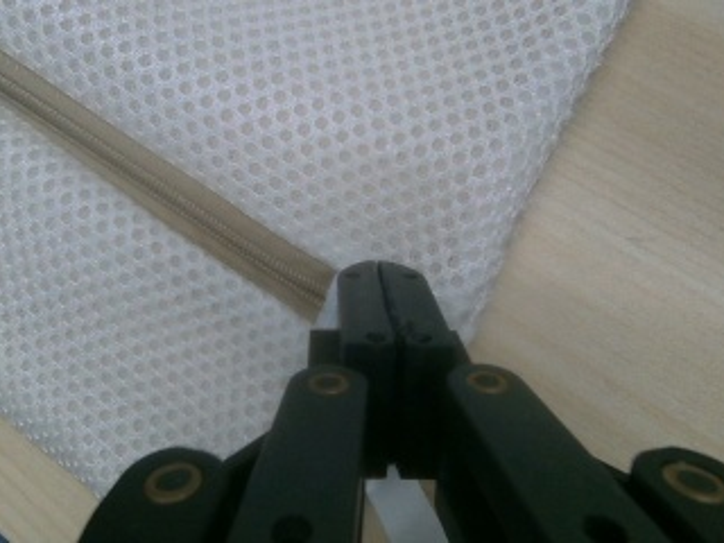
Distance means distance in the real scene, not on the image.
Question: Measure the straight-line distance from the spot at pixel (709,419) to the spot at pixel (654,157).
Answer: About 5.9 cm.

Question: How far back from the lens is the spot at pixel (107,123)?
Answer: About 12.7 cm.

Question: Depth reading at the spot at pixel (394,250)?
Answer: About 10.0 cm.

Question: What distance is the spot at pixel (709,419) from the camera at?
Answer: About 11.0 cm.

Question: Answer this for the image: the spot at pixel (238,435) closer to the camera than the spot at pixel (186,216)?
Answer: Yep.

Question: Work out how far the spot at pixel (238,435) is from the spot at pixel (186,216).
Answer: About 5.8 cm.

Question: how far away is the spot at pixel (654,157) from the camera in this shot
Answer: About 11.4 cm.

